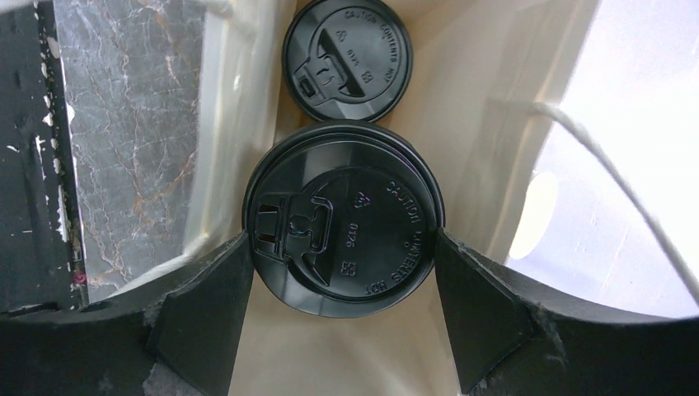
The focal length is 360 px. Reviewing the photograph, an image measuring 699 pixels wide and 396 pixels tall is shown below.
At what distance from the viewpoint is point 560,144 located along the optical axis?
67.2cm

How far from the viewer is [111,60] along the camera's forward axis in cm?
26.2

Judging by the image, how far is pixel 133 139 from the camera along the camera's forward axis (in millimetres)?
288

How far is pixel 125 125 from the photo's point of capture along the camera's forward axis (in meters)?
0.281

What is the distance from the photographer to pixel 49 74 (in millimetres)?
242

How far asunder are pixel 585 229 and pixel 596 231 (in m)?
0.017

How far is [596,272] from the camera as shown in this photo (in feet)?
2.150

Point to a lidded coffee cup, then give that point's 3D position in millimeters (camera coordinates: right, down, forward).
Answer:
(354,207), at (3, 3, 138)

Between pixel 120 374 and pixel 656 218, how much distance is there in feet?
2.485

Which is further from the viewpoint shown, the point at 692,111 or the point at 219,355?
the point at 692,111

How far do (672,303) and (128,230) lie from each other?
0.788 m

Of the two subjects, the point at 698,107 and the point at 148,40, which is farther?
the point at 698,107

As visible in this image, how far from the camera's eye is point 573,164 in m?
0.660

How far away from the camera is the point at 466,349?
0.355 feet

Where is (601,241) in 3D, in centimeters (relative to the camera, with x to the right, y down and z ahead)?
(46.2, 7.7, 64.4)

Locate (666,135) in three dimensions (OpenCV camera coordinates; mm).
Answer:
(507, -101, 562)

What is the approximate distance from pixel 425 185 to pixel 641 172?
646 millimetres

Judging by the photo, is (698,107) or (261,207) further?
(698,107)
